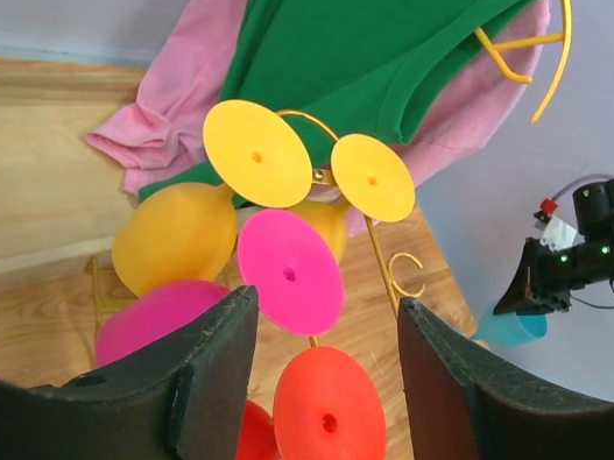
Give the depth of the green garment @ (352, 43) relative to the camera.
463 mm
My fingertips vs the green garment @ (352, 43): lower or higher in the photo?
lower
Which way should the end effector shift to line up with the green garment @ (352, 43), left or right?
right
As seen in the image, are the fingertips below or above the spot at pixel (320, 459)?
above
